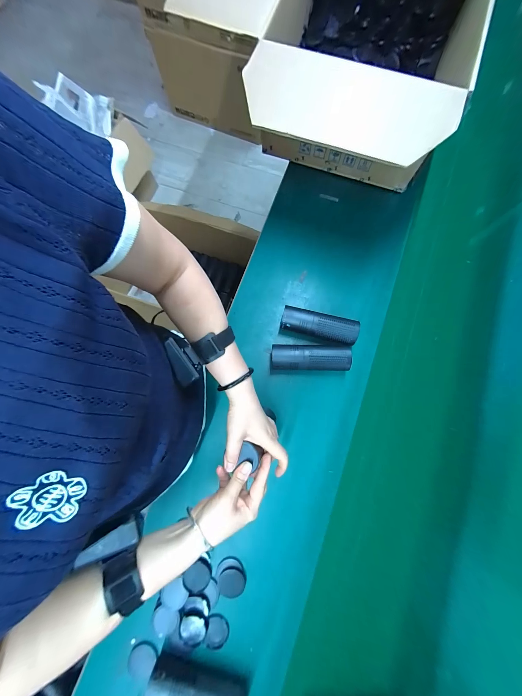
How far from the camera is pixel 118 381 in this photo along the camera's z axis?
0.173 metres

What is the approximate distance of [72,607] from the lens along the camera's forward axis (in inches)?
9.95

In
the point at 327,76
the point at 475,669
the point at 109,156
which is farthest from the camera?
the point at 475,669

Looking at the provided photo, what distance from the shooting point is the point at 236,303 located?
576mm

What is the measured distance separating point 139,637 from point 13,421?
59.6 cm

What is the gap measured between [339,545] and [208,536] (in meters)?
0.613

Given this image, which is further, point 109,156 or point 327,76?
point 327,76

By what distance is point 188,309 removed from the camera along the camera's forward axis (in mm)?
316

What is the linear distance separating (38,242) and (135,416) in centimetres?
12.9

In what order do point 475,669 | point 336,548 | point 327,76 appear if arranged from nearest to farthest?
point 327,76
point 336,548
point 475,669

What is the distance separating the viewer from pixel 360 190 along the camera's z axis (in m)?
0.641

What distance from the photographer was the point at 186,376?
0.340m

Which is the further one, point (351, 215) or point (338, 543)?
point (338, 543)

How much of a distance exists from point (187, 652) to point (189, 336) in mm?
572

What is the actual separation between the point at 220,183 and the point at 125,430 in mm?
1703

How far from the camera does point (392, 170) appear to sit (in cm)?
59.3

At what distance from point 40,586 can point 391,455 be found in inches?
38.05

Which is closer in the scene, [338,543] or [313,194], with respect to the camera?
[313,194]

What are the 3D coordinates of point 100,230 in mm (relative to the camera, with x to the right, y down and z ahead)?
(-124, -91, 189)

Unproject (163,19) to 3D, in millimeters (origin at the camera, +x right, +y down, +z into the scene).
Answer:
(-474, -1598, 1183)

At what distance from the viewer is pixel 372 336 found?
0.560 m

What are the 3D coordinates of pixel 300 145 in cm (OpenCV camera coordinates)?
(9.7, -49.8, 59.7)

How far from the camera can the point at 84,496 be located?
0.544 feet
